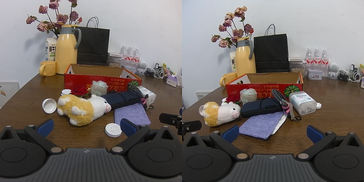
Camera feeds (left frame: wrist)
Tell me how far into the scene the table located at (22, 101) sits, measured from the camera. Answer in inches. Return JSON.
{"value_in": 12.1}
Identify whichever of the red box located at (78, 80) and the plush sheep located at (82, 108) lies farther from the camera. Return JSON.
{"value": "red box"}
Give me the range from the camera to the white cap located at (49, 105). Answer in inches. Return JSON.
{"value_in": 10.6}
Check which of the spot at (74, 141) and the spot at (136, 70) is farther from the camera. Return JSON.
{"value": "spot at (136, 70)"}
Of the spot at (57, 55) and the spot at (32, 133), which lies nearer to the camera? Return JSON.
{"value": "spot at (32, 133)"}
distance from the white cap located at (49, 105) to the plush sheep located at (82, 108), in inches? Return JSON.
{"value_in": 4.3}
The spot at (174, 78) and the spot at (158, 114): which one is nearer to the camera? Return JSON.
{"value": "spot at (158, 114)"}
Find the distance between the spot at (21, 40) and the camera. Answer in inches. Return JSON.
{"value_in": 27.7}
